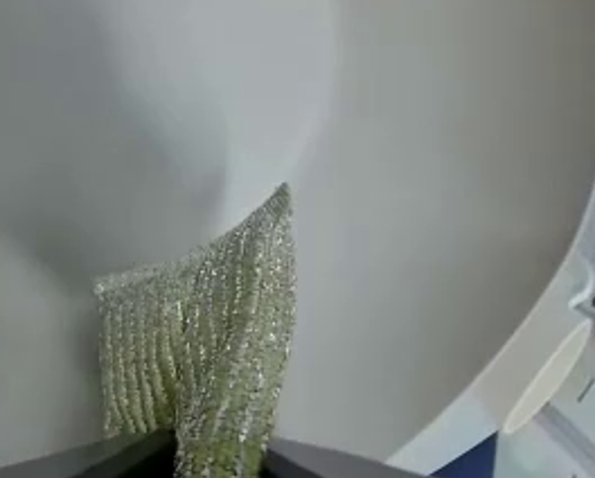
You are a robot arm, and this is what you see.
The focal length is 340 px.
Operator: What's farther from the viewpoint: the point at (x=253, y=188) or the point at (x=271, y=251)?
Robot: point at (x=253, y=188)
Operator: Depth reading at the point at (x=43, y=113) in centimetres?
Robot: 8.9
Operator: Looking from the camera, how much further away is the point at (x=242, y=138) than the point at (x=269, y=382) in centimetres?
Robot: 3.6
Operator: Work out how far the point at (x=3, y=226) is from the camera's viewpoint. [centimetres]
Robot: 9.1
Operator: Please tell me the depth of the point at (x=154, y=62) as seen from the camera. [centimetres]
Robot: 10.3
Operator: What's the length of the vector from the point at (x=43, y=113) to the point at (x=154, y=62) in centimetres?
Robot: 4.2
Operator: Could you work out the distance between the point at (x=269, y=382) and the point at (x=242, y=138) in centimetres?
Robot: 8.7
